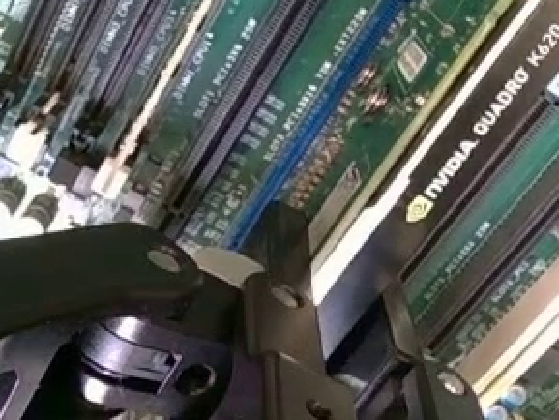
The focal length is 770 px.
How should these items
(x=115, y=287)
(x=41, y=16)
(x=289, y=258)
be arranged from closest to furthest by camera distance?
1. (x=115, y=287)
2. (x=289, y=258)
3. (x=41, y=16)

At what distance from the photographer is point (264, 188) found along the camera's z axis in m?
0.201

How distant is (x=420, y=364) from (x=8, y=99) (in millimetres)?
111

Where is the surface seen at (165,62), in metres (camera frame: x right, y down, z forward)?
(-0.027, -0.035, 0.188)

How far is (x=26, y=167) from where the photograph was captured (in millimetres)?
198

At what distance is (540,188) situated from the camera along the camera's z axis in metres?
0.198

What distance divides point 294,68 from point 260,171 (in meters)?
0.028

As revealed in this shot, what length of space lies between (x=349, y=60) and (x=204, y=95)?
0.119 feet

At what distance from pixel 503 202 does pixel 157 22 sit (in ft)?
0.324

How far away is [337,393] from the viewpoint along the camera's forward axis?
9.6 centimetres

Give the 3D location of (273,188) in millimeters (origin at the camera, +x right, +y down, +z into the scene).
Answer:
(-1, -5, 201)

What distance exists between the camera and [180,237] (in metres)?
0.208

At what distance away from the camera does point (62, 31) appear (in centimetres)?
18.6

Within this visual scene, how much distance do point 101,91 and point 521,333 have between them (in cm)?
12.6

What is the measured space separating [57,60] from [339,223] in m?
0.088

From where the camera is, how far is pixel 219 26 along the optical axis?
18.6cm

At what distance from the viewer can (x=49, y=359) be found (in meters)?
0.094

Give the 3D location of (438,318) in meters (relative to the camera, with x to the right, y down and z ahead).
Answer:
(0.045, 0.031, 0.214)

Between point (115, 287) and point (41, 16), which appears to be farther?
point (41, 16)

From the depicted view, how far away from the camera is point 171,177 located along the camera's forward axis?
0.199 m

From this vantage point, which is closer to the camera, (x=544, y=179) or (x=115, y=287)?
(x=115, y=287)

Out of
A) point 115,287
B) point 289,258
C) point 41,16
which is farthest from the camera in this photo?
point 41,16
